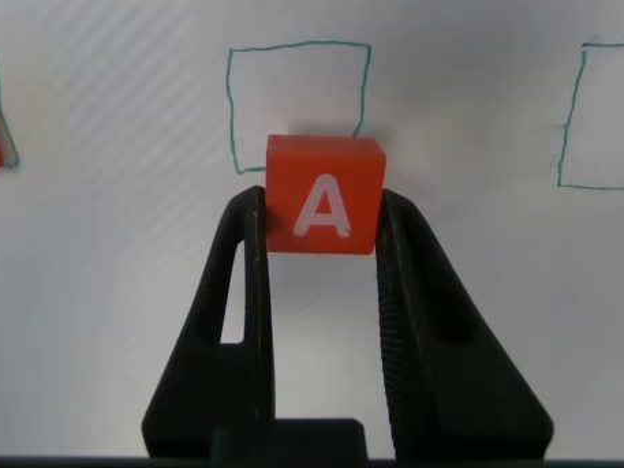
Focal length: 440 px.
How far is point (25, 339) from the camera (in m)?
0.178
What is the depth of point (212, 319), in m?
0.086
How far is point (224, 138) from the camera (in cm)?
13.9
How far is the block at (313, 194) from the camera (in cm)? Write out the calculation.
Physical span: about 2.8 cm
Edges: (266, 192), (380, 197)
Span in pixels = sqrt((380 - 266)^2 + (197 - 192)^2) = 114 px
Distance = focal length * physical span / span in pixels = 440 * 2.8 / 114 = 10.8 cm
